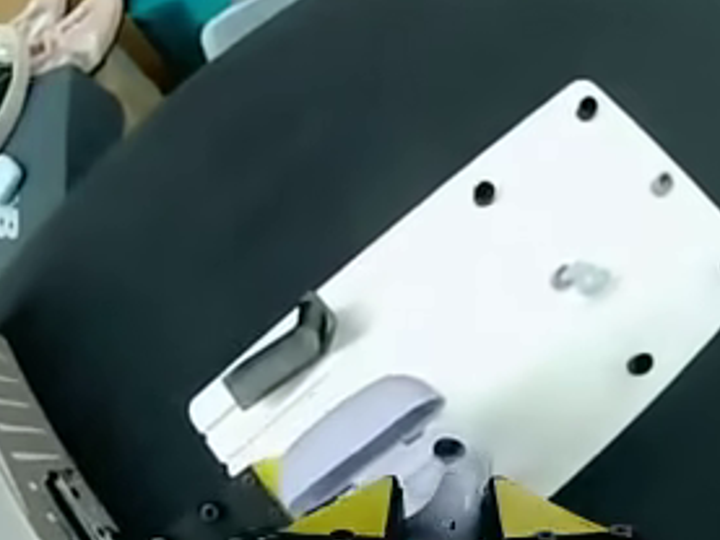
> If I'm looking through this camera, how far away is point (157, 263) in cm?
Roughly 32.3 cm.
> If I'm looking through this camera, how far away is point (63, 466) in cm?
Roughly 29.3 cm.
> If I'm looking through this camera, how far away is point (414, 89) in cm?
Roughly 31.6 cm.
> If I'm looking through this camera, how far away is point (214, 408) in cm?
Roughly 28.7 cm.
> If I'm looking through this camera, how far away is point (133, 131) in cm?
Roughly 35.3 cm.
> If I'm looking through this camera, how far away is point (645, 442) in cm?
Roughly 24.7 cm.
